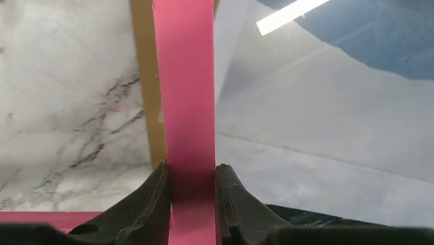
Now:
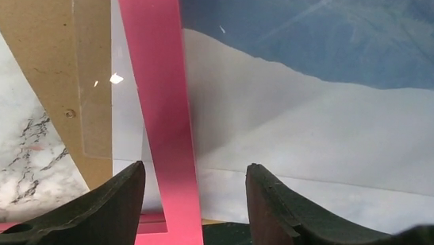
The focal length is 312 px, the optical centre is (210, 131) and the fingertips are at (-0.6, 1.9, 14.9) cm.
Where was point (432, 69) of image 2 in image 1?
out of view
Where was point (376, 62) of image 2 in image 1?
[409, 56]
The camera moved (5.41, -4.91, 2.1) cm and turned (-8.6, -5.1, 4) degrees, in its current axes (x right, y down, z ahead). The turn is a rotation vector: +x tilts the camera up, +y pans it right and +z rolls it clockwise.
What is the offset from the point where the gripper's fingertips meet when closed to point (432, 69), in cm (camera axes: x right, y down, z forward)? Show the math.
Same point in image 1: out of view, so can't triangulate
Depth by eye: about 15.0 cm
Right of the camera = (x - centre x) * depth / focal length = (432 - 210) * 15.0 / 312 = 10.7 cm
Down from the camera = (y - centre y) * depth / focal length = (69 - 131) * 15.0 / 312 = -3.0 cm
From the fingertips = (right, down, depth) - fingertips = (10.7, -3.0, 15.0) - (-0.6, 1.9, 14.9) = (11.3, -4.9, 0.1) cm
Between the fingers? no
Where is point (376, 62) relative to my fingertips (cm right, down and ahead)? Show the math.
Same point in image 1: (409, 56)
Lens distortion: small
With the camera's turn undone = (409, 56) rotated by (8.6, 5.1, -4) degrees = (455, -20)
Parallax in y = -20 - 62 = -82 px
Pixels from centre = -20 - 131 = -151 px
Depth = (focal length * move down - pixels from centre * move ahead) / parallax = (312 * (-4.91) - (-151) * 2.1) / (-82) = (-1531.92 - (-317.1)) / (-82) = -1214.82 / (-82) = 14.8 cm
Right of the camera = (x - centre x) * depth / focal length = (376 - 210) * 14.8 / 312 = 7.9 cm
Down from the camera = (y - centre y) * depth / focal length = (62 - 131) * 14.8 / 312 = -3.3 cm
From the fingertips = (right, down, depth) - fingertips = (7.9, -3.3, 14.8) - (-0.6, 1.9, 14.9) = (8.5, -5.2, -0.1) cm
Between the fingers? no
